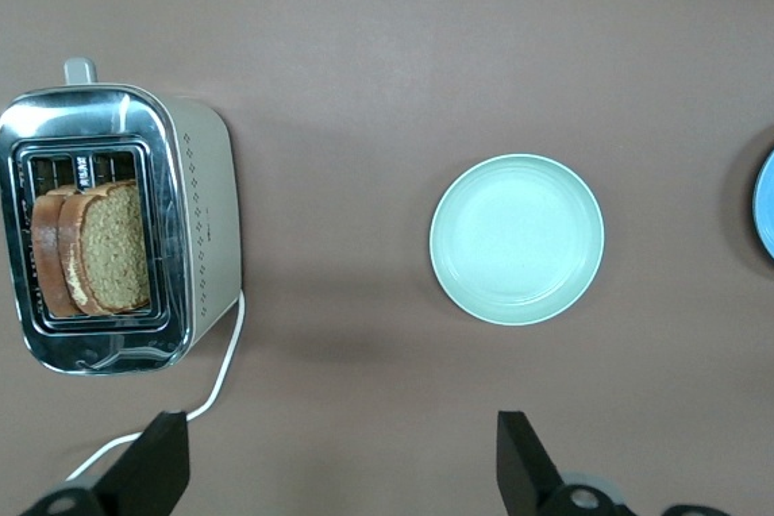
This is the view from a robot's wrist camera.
Pushing the chrome two-slot toaster from its right side in the image, would it travel toward the middle or the edge of the photo?
(A) the middle (B) the edge

(B) the edge

Suppose the planner mirrors the frame horizontally. Which side, right or left, holds the chrome two-slot toaster?
(A) left (B) right

(B) right

